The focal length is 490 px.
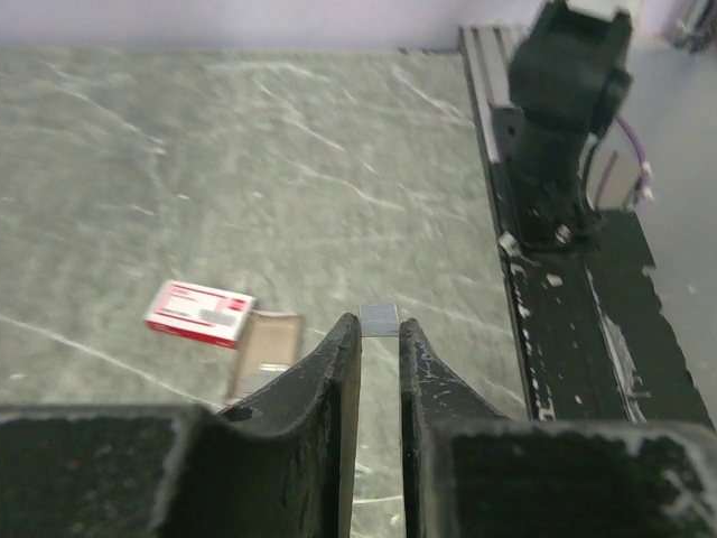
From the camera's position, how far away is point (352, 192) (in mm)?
449

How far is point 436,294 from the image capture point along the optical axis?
37.4 centimetres

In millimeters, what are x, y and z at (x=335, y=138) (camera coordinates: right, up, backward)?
(-22, 133, -498)

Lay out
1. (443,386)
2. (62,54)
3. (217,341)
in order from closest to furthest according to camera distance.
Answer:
1. (443,386)
2. (217,341)
3. (62,54)

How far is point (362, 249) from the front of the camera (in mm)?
406

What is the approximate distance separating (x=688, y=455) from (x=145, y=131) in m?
0.563

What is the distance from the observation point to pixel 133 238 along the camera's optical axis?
424mm

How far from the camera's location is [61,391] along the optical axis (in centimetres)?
34.0

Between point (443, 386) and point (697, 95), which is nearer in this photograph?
point (443, 386)

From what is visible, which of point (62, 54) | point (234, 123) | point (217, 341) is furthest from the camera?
point (62, 54)

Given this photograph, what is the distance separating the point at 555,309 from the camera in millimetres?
359

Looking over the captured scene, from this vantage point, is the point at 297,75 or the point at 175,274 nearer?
the point at 175,274

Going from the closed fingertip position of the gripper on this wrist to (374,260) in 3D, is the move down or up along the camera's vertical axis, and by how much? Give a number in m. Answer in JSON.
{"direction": "up", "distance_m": 0.025}

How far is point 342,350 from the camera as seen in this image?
11.4 cm

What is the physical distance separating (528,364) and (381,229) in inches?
6.55

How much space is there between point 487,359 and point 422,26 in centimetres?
48.5

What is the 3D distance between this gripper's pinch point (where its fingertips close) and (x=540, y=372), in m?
0.222

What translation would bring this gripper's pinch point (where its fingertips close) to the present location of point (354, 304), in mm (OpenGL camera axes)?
(-10, -9, -223)

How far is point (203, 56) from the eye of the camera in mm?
608

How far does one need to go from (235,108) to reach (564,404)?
439mm

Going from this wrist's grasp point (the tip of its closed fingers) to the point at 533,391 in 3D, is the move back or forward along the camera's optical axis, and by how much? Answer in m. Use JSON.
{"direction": "forward", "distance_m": 0.171}

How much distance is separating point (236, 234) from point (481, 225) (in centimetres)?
21.0

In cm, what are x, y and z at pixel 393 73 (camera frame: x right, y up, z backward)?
(4.3, 23.2, -57.2)

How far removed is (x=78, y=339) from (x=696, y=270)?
18.92 inches

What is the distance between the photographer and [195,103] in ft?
1.787

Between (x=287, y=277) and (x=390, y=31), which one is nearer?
(x=287, y=277)

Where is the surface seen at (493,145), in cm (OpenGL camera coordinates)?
(13.6, 12.4, -47.5)
